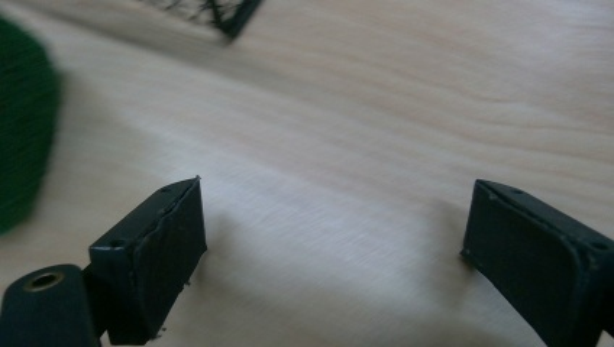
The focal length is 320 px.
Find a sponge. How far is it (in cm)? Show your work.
Location: (28, 75)
Edges: (30, 36), (30, 213)
Size in pixels = 213 - 36 = 177 px
Real size ≈ 6.6 cm
Distance = focal length · real size / size in pixels = 320 · 6.6 / 177 = 11.9 cm
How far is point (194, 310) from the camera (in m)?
0.096
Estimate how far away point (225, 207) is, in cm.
10.8
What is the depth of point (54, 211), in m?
0.109
